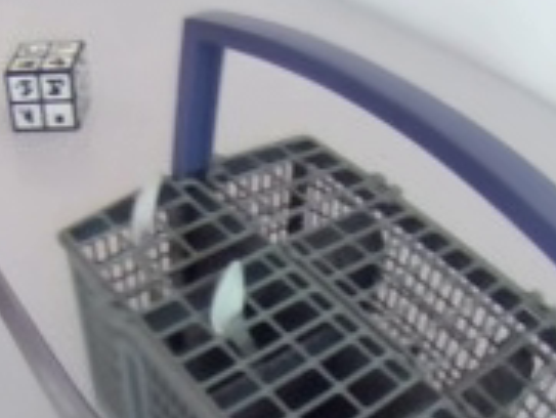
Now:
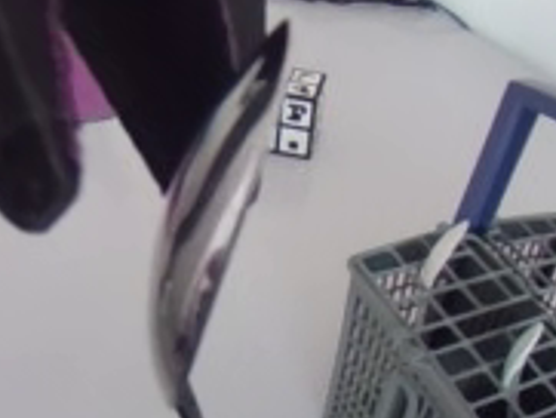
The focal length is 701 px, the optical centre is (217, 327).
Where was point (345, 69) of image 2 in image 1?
[119, 30]
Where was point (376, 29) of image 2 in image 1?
out of view
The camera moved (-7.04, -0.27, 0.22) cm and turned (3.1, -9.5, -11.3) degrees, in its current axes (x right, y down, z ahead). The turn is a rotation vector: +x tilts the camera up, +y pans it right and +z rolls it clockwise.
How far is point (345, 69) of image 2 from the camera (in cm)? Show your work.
Match in image 1: (119, 30)
Lens distortion: too large to triangulate
Depth: about 75.3 cm
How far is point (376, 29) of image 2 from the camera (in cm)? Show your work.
Match in image 1: out of view, so can't triangulate
Depth: about 86.3 cm
